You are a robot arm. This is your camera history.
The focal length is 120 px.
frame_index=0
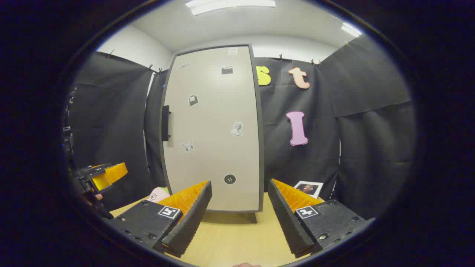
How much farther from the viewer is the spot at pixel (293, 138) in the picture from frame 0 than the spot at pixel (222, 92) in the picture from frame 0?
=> 57.4cm
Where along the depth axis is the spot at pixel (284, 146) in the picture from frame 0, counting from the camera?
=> 99.7cm
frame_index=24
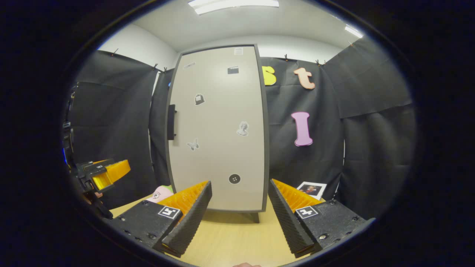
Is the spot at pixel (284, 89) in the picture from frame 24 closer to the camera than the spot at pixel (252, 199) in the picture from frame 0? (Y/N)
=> N
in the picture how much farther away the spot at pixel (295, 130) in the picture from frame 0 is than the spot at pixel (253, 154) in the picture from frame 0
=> 57.2cm
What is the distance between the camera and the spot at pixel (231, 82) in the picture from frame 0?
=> 39.8cm
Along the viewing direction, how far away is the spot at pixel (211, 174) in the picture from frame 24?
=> 40.9cm
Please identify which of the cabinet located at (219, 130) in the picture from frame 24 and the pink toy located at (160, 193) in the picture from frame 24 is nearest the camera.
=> the cabinet
